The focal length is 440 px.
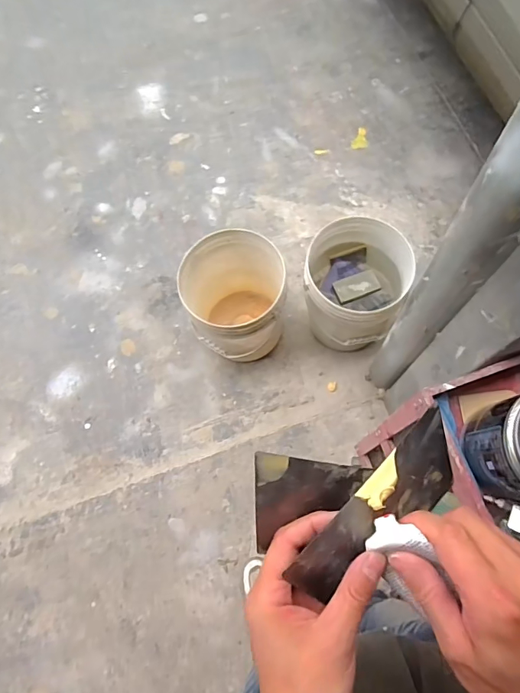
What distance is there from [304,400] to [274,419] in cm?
11.9

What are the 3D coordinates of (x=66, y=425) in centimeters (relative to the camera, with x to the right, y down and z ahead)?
(-63.7, 26.3, 149.1)

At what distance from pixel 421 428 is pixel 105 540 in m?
1.34

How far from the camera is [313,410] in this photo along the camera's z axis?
1448 mm

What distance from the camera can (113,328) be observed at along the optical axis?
1.58 metres

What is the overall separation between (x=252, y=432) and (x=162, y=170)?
1064mm

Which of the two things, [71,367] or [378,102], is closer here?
[71,367]

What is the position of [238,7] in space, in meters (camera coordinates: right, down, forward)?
(-0.087, -1.414, 1.907)

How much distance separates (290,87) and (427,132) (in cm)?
57.1

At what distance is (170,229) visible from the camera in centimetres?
167.1

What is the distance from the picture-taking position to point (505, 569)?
23.4 cm

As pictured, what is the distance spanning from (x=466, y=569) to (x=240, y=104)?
191.5cm

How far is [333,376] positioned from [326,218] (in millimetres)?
602

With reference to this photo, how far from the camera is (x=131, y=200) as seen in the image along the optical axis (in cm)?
171.3

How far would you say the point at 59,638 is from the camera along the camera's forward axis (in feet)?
4.15

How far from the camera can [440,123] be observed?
1712 millimetres

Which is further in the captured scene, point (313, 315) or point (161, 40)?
point (161, 40)

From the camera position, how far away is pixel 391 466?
0.889ft

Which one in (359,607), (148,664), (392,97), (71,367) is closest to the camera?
(359,607)

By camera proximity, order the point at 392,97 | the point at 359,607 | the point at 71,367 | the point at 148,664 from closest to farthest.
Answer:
the point at 359,607, the point at 148,664, the point at 71,367, the point at 392,97

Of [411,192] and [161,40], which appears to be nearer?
[411,192]

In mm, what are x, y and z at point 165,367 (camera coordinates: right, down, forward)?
(-322, 73, 1536)

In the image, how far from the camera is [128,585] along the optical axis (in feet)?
4.30
